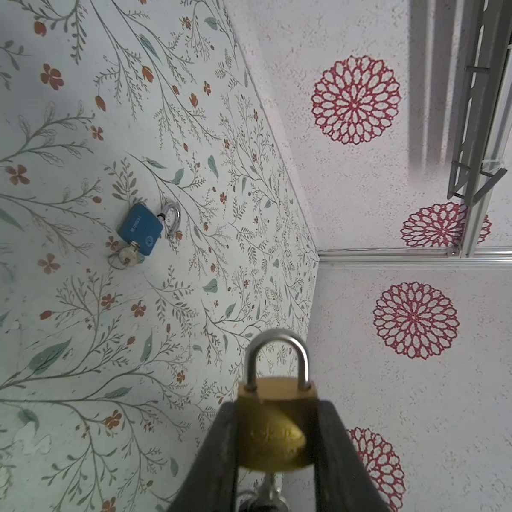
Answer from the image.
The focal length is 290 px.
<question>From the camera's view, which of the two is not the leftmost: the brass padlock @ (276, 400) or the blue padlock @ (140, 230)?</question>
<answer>The brass padlock</answer>
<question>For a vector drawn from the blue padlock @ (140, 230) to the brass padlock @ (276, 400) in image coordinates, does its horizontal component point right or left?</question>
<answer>Right</answer>
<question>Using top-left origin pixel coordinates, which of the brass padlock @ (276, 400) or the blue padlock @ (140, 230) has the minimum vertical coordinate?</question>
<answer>The blue padlock</answer>
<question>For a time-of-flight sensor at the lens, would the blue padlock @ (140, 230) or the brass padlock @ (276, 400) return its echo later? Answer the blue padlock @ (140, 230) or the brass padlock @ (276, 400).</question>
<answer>The blue padlock</answer>
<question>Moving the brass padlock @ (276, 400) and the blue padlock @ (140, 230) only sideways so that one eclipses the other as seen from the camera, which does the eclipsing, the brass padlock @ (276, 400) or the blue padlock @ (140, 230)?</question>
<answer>The brass padlock</answer>
